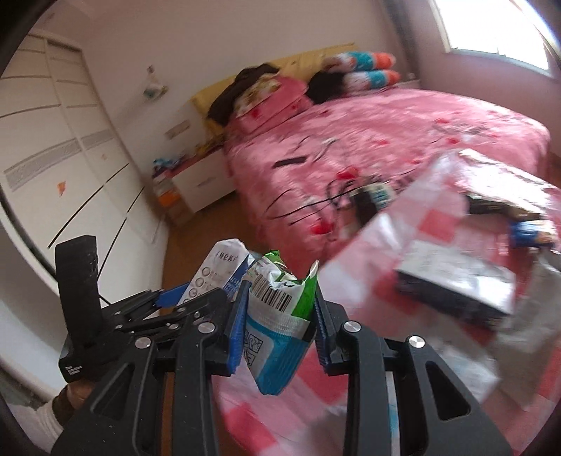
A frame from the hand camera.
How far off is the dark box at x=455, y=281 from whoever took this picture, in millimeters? 146 mm
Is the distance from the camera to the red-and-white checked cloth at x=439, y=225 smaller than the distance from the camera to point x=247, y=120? Yes
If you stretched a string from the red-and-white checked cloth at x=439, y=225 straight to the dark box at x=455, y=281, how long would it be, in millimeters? 120 mm
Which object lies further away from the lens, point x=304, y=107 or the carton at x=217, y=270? Point x=304, y=107
